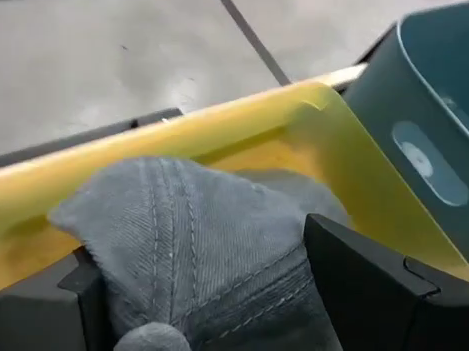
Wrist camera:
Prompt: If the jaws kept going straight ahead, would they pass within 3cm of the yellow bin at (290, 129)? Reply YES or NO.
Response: NO.

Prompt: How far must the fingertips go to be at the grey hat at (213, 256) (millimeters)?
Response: 22mm.

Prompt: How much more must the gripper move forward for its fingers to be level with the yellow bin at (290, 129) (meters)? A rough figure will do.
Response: 0.19m.

